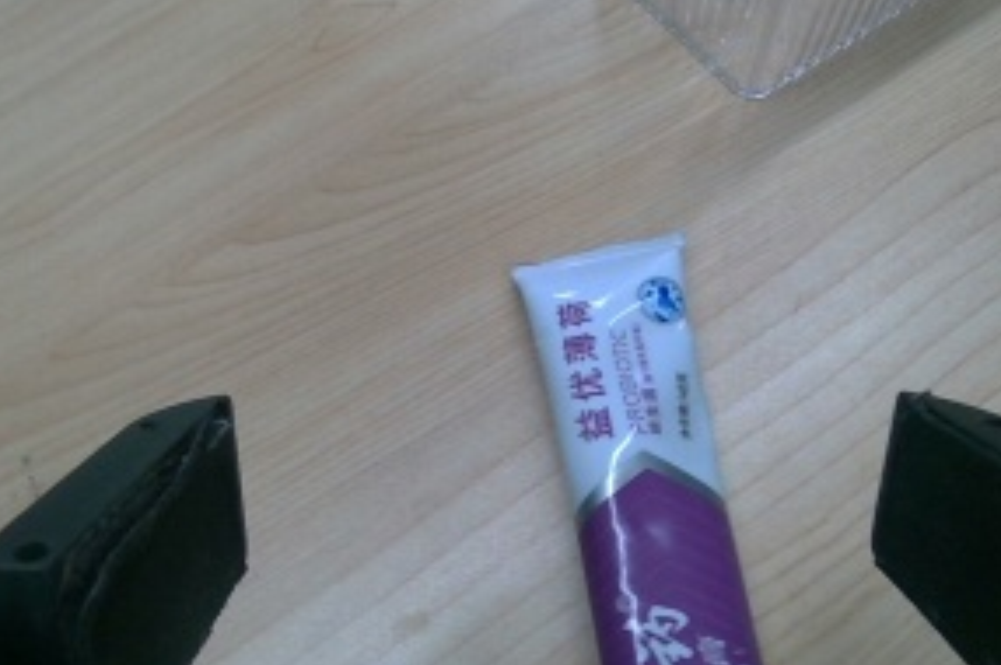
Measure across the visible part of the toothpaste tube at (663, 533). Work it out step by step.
Actual span: about 3.2 cm
Endpoints: (584, 549), (725, 521)
Span in the image = sqrt((725 - 584)^2 + (549 - 521)^2) = 144 px
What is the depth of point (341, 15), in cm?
25.5
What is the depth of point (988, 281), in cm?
19.4
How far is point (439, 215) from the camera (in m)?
0.223
